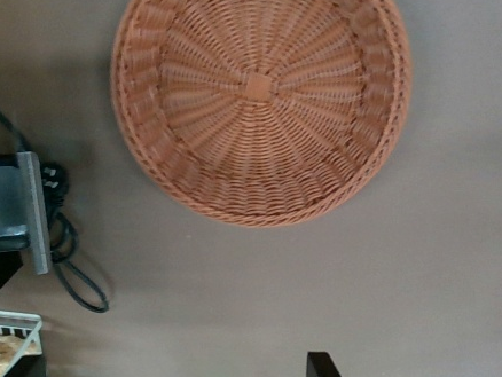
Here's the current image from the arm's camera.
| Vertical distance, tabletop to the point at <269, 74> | 0.6 inches. |
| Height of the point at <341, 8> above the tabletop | 0.9 inches. |
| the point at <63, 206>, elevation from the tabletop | 0.0 inches. |
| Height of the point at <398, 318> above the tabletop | 0.0 inches. |
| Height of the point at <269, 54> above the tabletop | 0.6 inches. |
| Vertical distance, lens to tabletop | 19.6 inches. |
